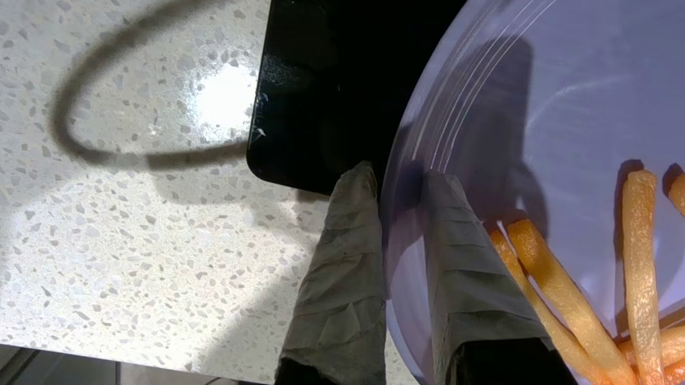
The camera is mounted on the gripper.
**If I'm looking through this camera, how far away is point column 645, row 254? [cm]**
14.2 cm

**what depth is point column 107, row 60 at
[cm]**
12.9 cm

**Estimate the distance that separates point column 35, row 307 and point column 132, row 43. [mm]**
112 mm

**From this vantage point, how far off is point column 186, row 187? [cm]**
14.6 cm

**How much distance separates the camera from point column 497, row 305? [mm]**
83 mm

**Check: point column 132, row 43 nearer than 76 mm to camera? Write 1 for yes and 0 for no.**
0

